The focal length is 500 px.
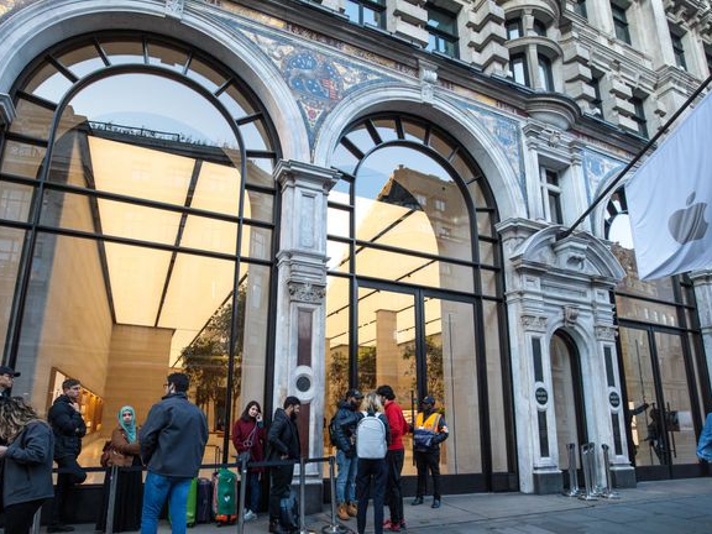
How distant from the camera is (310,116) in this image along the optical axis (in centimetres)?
1033

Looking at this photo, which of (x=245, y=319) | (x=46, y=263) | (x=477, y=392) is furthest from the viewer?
(x=477, y=392)

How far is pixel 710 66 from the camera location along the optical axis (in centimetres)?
2274

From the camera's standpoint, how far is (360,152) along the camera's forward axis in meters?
11.7

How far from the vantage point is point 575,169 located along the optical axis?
14498 millimetres

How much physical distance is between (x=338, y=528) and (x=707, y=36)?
24.9 metres

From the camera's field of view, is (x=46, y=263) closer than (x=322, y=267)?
Yes

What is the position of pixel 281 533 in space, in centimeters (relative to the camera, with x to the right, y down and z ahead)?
(-101, 357, 665)

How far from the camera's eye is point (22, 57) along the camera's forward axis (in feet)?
26.8

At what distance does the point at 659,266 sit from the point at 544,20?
935 cm

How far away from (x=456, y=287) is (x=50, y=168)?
8.88 meters

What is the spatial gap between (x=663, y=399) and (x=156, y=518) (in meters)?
14.5

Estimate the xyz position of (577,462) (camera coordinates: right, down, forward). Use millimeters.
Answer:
(5297, 4719, 12619)

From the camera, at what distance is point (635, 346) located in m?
14.8

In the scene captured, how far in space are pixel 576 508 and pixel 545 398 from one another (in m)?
2.73

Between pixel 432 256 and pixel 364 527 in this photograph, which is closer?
pixel 364 527

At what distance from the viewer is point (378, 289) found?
35.7 feet

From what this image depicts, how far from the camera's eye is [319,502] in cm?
833

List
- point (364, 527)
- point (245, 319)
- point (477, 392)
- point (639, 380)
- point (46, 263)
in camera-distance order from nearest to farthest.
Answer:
point (364, 527) < point (46, 263) < point (245, 319) < point (477, 392) < point (639, 380)

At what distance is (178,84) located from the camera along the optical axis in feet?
32.6

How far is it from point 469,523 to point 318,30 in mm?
9944

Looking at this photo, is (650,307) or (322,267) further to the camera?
(650,307)

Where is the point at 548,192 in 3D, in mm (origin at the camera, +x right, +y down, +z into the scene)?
(5205, -2047, 14249)
